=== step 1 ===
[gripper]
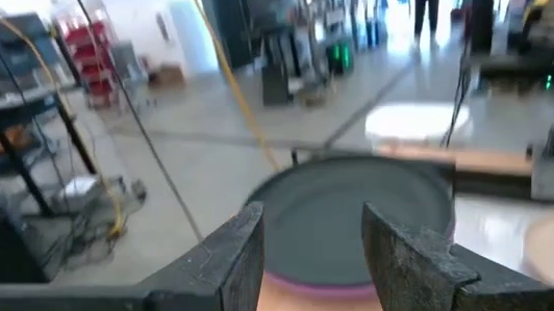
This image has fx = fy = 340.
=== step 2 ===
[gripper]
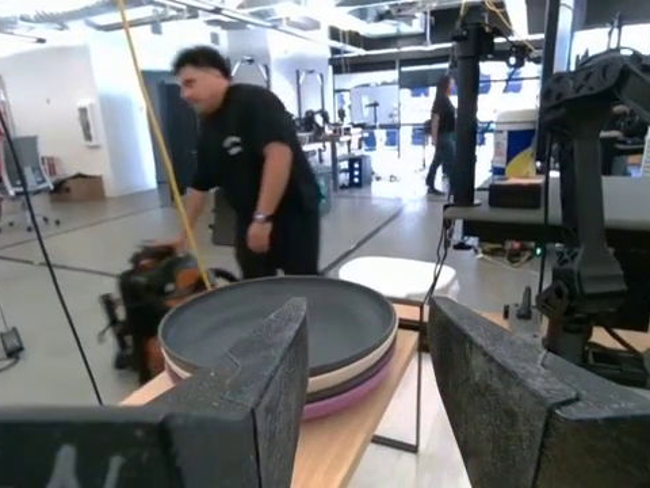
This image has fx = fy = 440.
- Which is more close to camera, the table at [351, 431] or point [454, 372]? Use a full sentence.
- Of the table at [351, 431] and point [454, 372], the camera is closer to point [454, 372].
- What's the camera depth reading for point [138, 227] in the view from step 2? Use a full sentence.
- The range from the camera to point [138, 227] in the view from step 2 is 4.94m.
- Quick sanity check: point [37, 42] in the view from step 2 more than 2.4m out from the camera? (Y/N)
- Y
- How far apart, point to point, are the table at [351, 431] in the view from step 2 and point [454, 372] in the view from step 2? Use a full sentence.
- In the real scene, the table at [351, 431] in the view from step 2 and point [454, 372] in the view from step 2 are separated by 0.26m, point to point.
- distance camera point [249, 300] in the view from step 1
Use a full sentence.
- Along the camera's viewing axis, point [249, 300] in the view from step 1 is 0.08m out.
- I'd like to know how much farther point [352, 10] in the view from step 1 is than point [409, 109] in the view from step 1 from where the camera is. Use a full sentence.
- The range offset of point [352, 10] in the view from step 1 beyond point [409, 109] in the view from step 1 is 3.31m.
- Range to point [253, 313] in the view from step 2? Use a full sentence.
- Looking through the camera, point [253, 313] in the view from step 2 is about 0.42m away.
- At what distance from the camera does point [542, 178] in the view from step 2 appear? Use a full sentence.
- The camera is separated from point [542, 178] in the view from step 2 by 1.02m.
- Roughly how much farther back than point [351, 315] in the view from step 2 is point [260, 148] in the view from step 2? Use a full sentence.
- From the camera, point [260, 148] in the view from step 2 is more distant than point [351, 315] in the view from step 2 by 1.06m.
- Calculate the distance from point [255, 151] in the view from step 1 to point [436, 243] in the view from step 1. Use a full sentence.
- The direct distance between point [255, 151] in the view from step 1 and point [436, 243] in the view from step 1 works out to 3.06m.
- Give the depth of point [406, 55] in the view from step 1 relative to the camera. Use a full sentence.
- By my estimate, point [406, 55] in the view from step 1 is 5.01m from the camera.
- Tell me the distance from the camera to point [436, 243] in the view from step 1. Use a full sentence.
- The estimated depth of point [436, 243] in the view from step 1 from the camera is 0.07m.
